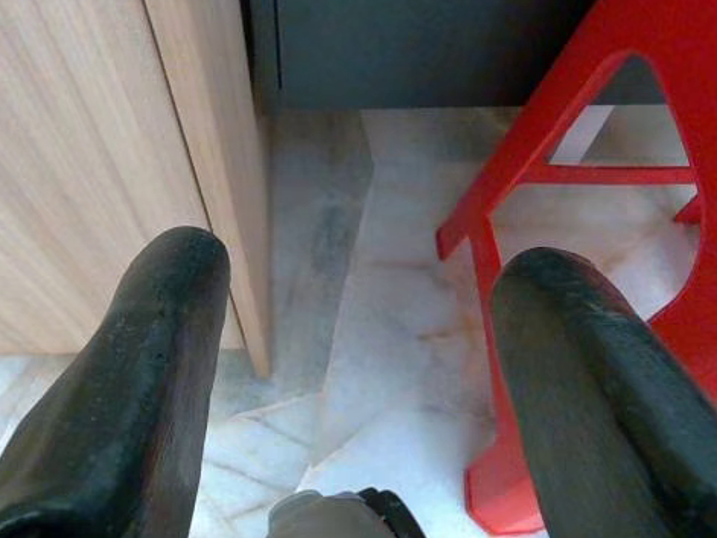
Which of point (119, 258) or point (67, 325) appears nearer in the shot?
point (119, 258)

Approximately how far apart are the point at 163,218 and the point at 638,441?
12.46 inches

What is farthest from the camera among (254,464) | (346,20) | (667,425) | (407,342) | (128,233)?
(407,342)

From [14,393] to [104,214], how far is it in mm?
404

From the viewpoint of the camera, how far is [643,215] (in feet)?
2.616

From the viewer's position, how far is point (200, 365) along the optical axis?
82 mm

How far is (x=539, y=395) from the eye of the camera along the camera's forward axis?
3.54 inches

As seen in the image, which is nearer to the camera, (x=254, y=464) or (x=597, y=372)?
(x=597, y=372)

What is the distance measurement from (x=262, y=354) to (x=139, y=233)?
237 millimetres

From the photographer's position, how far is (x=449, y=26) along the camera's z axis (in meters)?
0.456

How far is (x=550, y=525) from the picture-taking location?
88mm

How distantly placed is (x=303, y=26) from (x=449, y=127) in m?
0.439

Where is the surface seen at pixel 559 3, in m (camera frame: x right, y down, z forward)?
(0.142, -0.189, 0.446)

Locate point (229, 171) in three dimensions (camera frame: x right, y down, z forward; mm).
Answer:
(-71, -53, 332)

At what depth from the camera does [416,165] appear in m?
0.817

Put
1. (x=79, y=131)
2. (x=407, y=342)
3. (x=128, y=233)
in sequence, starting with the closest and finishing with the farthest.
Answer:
(x=79, y=131)
(x=128, y=233)
(x=407, y=342)

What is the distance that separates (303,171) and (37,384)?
0.400 metres

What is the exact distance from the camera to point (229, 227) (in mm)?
361

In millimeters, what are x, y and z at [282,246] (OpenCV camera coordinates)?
(-93, -27, 741)

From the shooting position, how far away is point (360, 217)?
0.771m

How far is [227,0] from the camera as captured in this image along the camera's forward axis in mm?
342

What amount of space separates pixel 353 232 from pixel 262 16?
361mm
